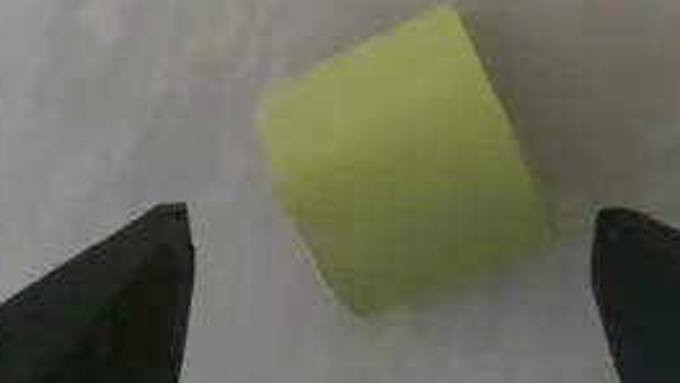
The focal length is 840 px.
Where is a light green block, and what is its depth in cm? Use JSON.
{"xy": [407, 161], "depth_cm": 11.2}
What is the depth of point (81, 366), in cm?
6.9
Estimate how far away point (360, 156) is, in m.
0.113
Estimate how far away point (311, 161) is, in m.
0.114
